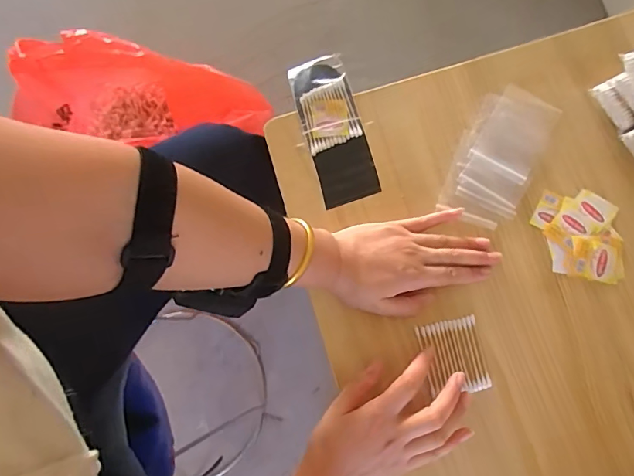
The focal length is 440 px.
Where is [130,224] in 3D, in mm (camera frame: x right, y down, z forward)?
(-101, -7, 263)

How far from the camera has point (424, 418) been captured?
1.238 feet

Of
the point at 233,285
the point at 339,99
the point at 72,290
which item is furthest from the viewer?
the point at 339,99

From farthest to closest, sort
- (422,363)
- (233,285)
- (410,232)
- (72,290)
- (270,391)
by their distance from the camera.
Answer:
(270,391)
(410,232)
(422,363)
(233,285)
(72,290)

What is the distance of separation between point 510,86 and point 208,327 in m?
0.762

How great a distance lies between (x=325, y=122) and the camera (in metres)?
0.503

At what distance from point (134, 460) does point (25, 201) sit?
0.388 meters

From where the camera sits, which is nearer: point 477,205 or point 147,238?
point 147,238

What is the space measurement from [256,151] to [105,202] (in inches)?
13.14

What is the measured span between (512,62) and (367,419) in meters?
0.413

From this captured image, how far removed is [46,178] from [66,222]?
0.024 metres

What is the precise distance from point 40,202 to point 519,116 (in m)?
0.451

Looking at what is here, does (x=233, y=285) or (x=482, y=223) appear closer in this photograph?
(x=233, y=285)

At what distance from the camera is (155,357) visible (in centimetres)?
96.1

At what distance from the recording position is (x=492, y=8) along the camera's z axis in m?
1.072

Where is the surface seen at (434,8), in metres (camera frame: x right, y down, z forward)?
(0.300, -0.571, 1.089)

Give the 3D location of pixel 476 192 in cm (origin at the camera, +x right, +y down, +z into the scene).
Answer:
(17.5, -4.9, 46.2)

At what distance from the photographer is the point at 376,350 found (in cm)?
43.2

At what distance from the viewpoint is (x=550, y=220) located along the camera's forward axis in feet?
1.453

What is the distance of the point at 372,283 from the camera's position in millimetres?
420

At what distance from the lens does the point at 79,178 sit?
0.769ft

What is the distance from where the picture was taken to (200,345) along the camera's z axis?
0.977 meters

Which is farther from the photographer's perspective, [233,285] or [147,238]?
[233,285]
